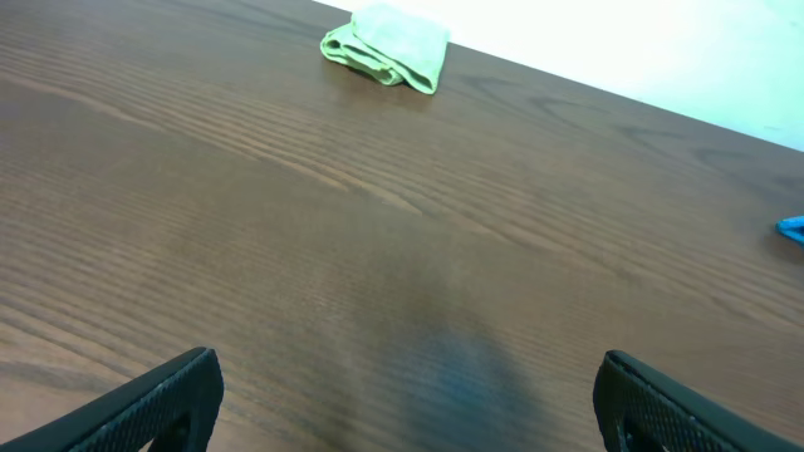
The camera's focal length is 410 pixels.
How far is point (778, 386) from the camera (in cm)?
27.6
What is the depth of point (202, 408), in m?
0.088
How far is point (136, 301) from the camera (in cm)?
22.9
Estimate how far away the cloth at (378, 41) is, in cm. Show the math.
True span ≈ 11.8 cm
Edges: (341, 27), (441, 66)
Span in the image = √((441 − 341)² + (66 − 27)²) = 107 px
Distance from the camera = focal length × true span / span in the image = 410 × 11.8 / 107 = 45.2 cm
